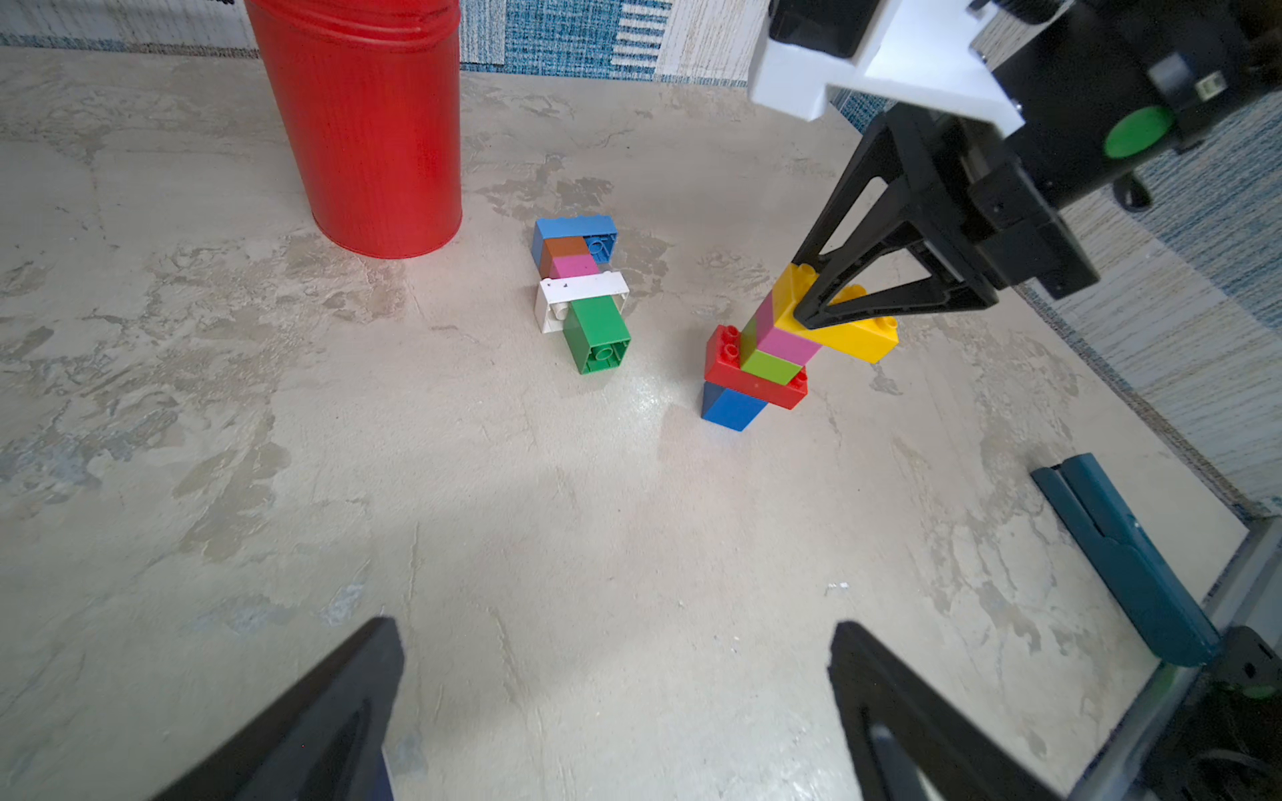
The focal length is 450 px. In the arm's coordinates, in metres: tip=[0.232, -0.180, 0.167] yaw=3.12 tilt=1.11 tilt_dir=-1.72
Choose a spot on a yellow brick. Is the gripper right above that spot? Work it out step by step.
Yellow brick: pixel (865, 340)
Going straight down, the gripper lands at: (537, 693)
Error right in the picture ≈ 0.151 m
Error up in the picture ≈ 0.149 m
Picture right, in the arm's axes = (cos(yaw), sin(yaw)) = (cos(3.12), sin(3.12)) = (-1.000, 0.022)
Picture up, in the arm's axes = (-sin(yaw), cos(yaw)) = (-0.022, -1.000)
Move = error right · picture right + error up · picture up = 0.151 · (-1.000, 0.022) + 0.149 · (-0.022, -1.000) = (-0.154, -0.146) m
Target = tip + move = (0.232, -0.180) + (-0.154, -0.146) = (0.078, -0.326) m
Length of the move = √((-0.154)² + (-0.146)²) = 0.212 m
Lined up (within 0.02 m)? 0.212 ≥ 0.02, so no
